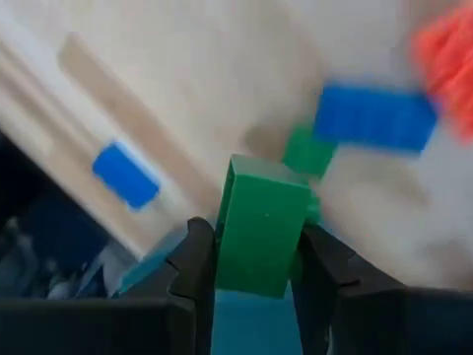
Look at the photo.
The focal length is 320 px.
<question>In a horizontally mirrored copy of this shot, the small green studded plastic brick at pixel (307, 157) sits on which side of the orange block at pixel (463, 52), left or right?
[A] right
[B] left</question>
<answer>A</answer>
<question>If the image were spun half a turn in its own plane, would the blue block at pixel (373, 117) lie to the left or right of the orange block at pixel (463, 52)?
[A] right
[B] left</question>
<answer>A</answer>
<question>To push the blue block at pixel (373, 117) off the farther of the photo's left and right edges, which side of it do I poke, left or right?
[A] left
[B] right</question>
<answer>B</answer>
